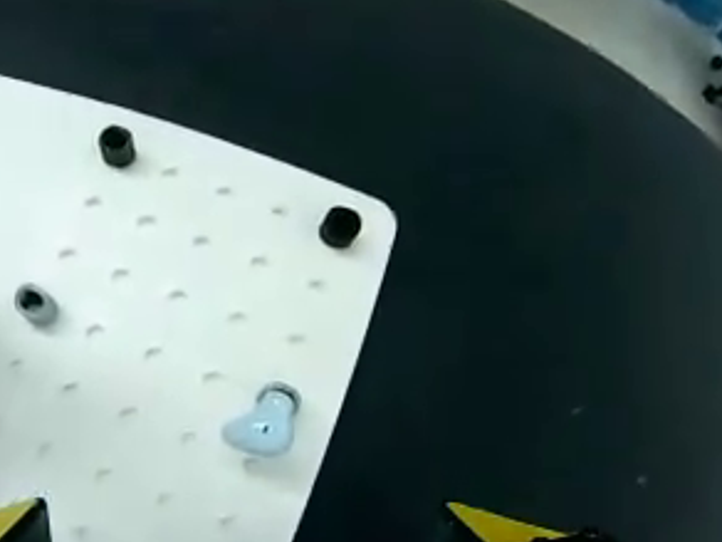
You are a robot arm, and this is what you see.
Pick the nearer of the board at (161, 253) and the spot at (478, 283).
the board at (161, 253)
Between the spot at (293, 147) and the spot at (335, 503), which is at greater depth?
the spot at (293, 147)
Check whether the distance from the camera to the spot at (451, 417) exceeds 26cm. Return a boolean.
false
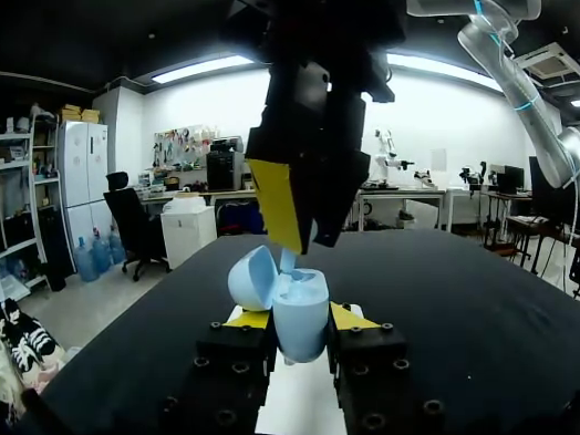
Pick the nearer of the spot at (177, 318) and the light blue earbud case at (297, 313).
the light blue earbud case at (297, 313)
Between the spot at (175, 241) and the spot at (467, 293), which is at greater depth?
the spot at (175, 241)
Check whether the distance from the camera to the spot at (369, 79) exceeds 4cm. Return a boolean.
true
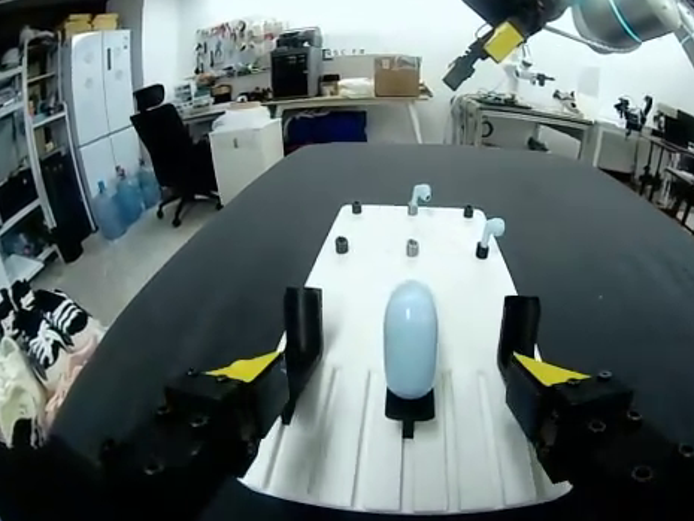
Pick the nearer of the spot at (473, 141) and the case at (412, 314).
the case at (412, 314)
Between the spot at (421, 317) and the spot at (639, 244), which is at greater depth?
the spot at (639, 244)
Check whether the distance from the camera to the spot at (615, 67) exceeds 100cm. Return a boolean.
true
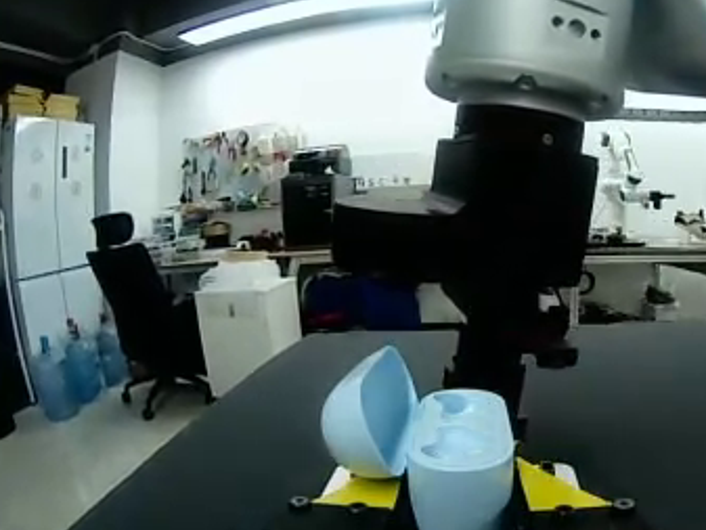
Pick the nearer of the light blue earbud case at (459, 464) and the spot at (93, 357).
the light blue earbud case at (459, 464)
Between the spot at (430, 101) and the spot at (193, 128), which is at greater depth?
the spot at (193, 128)
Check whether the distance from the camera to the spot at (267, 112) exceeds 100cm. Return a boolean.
true
